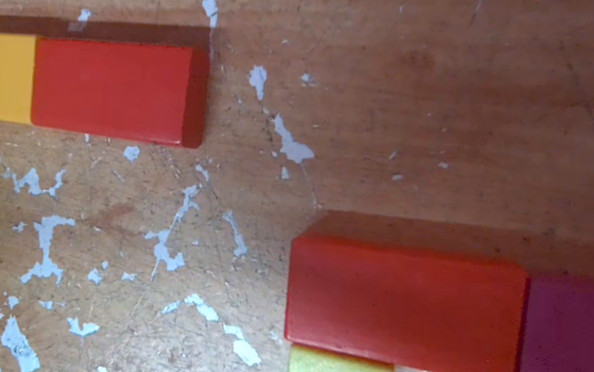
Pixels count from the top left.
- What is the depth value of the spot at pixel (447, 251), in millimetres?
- 150 mm
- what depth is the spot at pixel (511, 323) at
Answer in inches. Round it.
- 5 in
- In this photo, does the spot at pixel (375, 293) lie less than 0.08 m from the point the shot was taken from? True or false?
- False
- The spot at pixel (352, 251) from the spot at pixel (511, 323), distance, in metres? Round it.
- 0.04 m
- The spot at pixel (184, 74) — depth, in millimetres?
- 151 mm
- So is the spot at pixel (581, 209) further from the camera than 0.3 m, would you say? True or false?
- False
